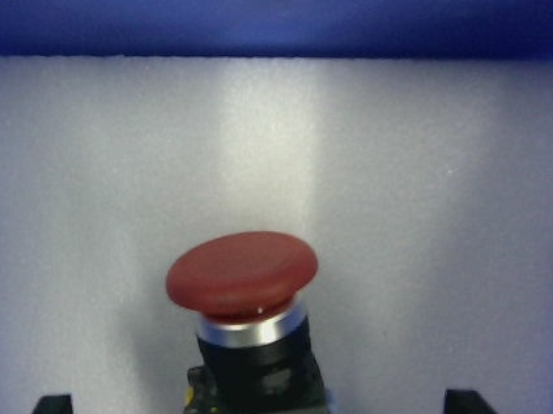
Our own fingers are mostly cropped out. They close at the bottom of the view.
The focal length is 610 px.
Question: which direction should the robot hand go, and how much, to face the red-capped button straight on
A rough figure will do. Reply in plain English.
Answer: I'd say 0 cm to the left and 3 cm up.

